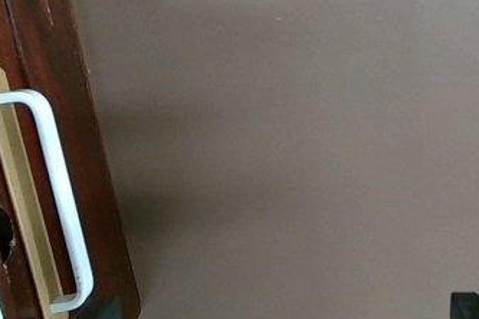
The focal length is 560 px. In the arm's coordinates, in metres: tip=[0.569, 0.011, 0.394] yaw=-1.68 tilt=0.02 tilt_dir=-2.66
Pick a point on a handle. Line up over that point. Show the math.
Handle: pixel (68, 207)
Going straight down, the gripper lands at: (304, 78)
Gap right in the image ≈ -0.178 m
Gap up in the image ≈ -0.076 m
Image right, in the arm's axes = (cos(yaw), sin(yaw)) = (cos(-1.68), sin(-1.68)) = (-0.109, -0.994)
Image up, in the arm's axes = (-sin(yaw), cos(yaw)) = (0.994, -0.109)
Move = gap right · image right + gap up · image up = -0.178 · (-0.109, -0.994) + (-0.076) · (0.994, -0.109) = (-0.056, 0.185) m
Target = tip + move = (0.569, 0.011) + (-0.056, 0.185) = (0.513, 0.196) m
Length of the move = √((-0.056)² + 0.185²) = 0.193 m
Already lined up (within 0.02 m)? 0.193 ≥ 0.02, so no
